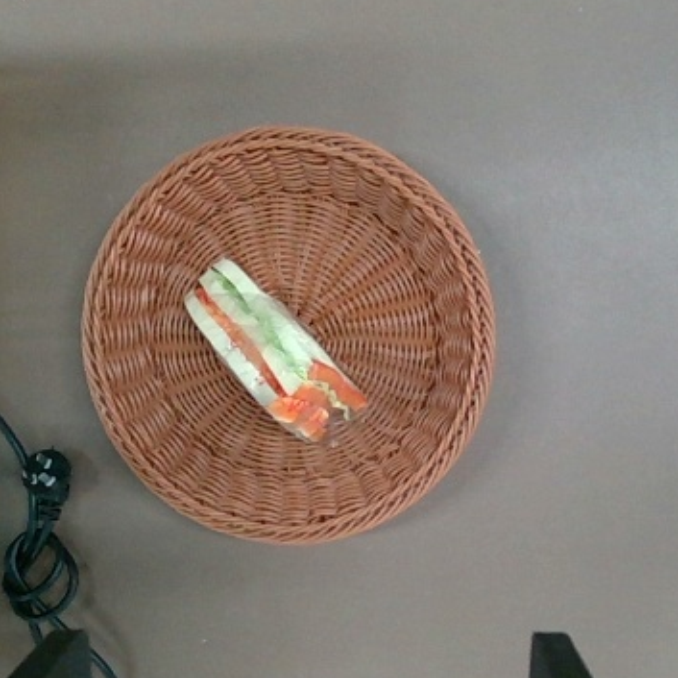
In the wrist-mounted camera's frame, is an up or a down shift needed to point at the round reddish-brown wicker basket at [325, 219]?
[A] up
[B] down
A
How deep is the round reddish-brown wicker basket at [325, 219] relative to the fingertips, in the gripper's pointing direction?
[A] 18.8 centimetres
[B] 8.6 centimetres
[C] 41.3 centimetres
C
